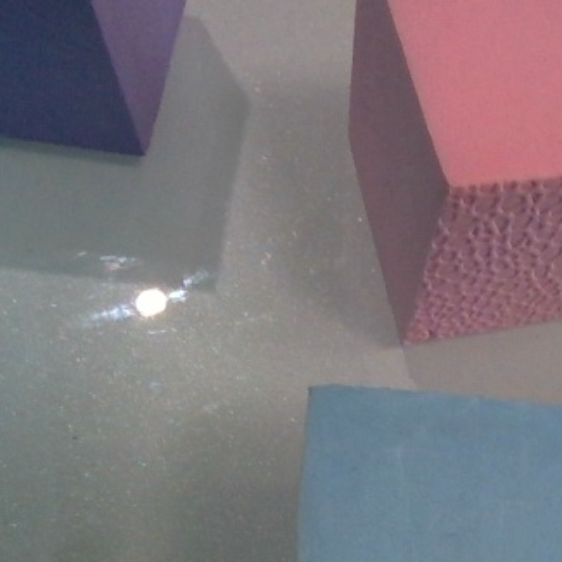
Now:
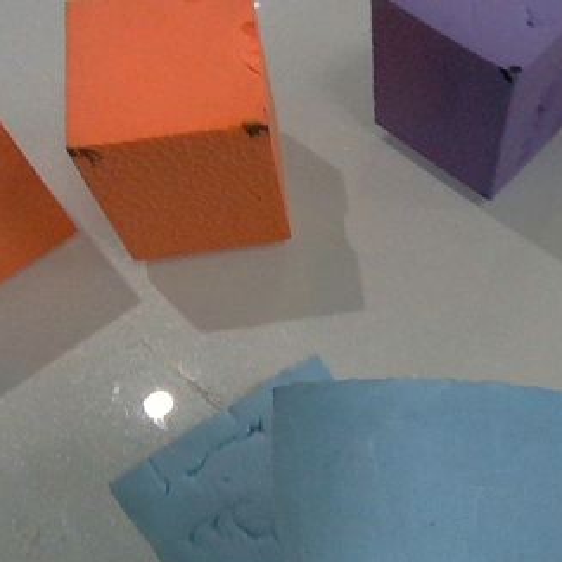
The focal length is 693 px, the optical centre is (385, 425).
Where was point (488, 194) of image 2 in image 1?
out of view
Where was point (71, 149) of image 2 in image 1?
out of view
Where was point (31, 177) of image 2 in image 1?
out of view
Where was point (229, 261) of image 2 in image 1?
out of view
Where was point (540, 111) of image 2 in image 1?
out of view
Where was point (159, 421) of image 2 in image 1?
out of view
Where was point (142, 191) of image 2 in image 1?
out of view
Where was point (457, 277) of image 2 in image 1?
out of view
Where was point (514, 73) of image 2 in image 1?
out of view
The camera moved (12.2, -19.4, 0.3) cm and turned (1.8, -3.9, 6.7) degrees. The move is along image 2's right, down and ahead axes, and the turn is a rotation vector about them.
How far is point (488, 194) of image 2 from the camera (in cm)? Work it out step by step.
In image 1: out of view, so can't triangulate
Depth ≈ 26.3 cm
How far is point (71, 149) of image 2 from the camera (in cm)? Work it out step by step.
In image 1: out of view, so can't triangulate
Depth ≈ 19.7 cm
